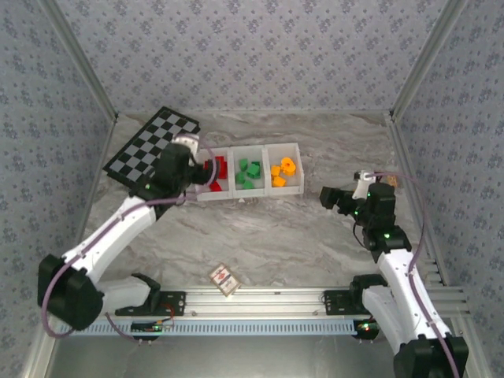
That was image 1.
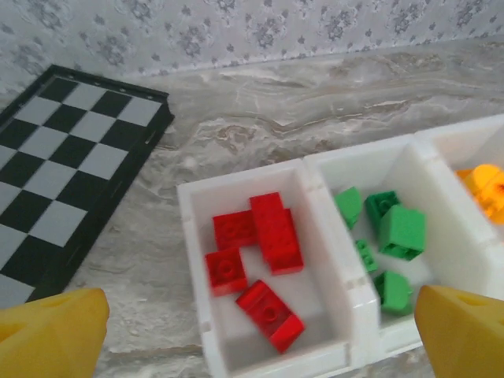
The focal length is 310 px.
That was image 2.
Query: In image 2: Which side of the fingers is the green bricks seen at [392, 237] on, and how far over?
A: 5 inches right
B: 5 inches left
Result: A
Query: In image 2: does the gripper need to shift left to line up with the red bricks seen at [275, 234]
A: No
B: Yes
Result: A
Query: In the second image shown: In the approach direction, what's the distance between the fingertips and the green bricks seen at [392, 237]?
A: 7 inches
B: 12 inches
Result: A
